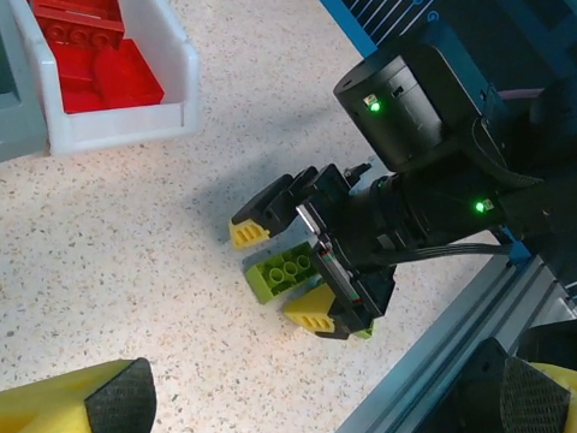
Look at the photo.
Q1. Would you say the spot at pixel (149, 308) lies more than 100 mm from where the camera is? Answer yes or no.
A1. Yes.

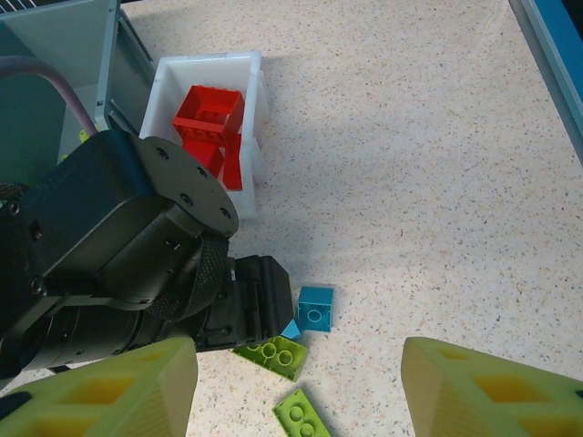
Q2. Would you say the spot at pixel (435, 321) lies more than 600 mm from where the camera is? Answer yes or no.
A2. No.

